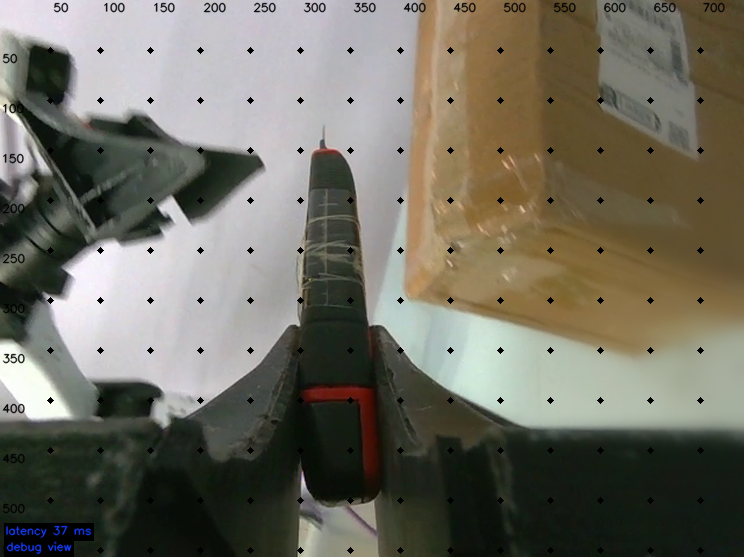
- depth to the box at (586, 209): 23.4 centimeters
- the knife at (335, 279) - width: 1.7 centimeters
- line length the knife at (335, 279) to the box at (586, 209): 15.6 centimeters
